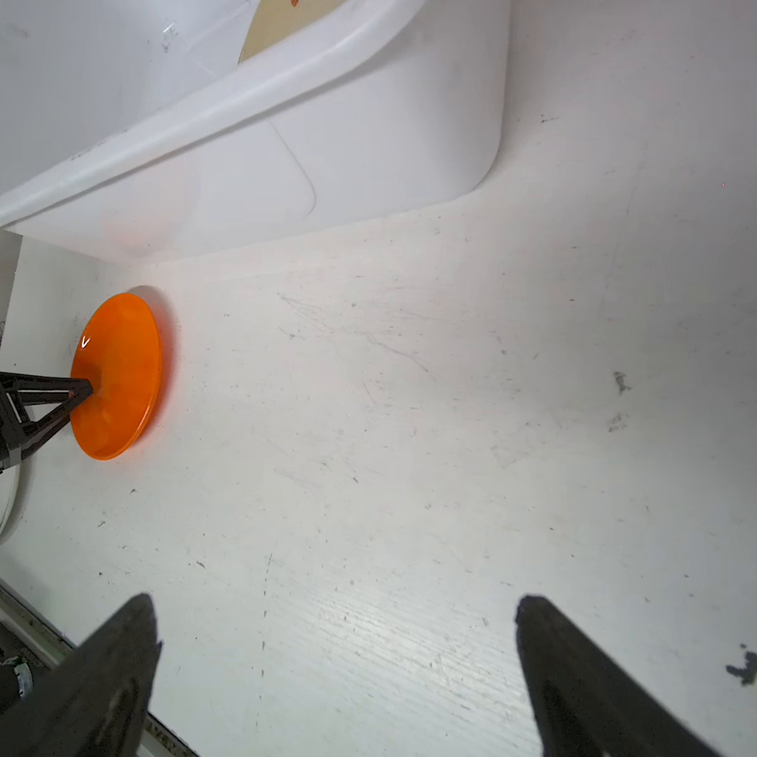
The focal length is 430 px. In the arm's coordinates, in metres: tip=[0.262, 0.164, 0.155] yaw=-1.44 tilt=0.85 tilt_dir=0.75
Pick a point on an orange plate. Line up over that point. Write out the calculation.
Orange plate: at (119, 377)
Going straight down, the gripper lands at: (492, 533)
Gap right in the picture ≈ -0.353 m
Gap up in the picture ≈ 0.110 m
Picture right, in the arm's axes = (cos(yaw), sin(yaw)) = (cos(-1.44), sin(-1.44)) = (0.130, -0.991)
Picture up, in the arm's axes = (-sin(yaw), cos(yaw)) = (0.991, 0.130)
Move = gap right * picture right + gap up * picture up = -0.353 * (0.130, -0.991) + 0.110 * (0.991, 0.130) = (0.063, 0.364) m
New position = tip + move = (0.262, 0.164) + (0.063, 0.364) = (0.325, 0.528) m
Length of the move = sqrt(0.063^2 + 0.364^2) = 0.369 m
Lined up before the move (within 0.02 m)? 0.369 >= 0.02, so no
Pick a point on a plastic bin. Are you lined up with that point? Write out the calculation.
Plastic bin: at (178, 137)
Going straight down, the gripper lands at: (492, 533)
Gap right in the picture ≈ -0.082 m
Gap up in the picture ≈ 0.154 m
Picture right, in the arm's axes = (cos(yaw), sin(yaw)) = (cos(-1.44), sin(-1.44)) = (0.130, -0.991)
Picture up, in the arm's axes = (-sin(yaw), cos(yaw)) = (0.991, 0.130)
Move = gap right * picture right + gap up * picture up = -0.082 * (0.130, -0.991) + 0.154 * (0.991, 0.130) = (0.142, 0.101) m
New position = tip + move = (0.262, 0.164) + (0.142, 0.101) = (0.404, 0.265) m
Length of the move = sqrt(0.142^2 + 0.101^2) = 0.174 m
Lined up (within 0.02 m)? 0.174 >= 0.02, so no
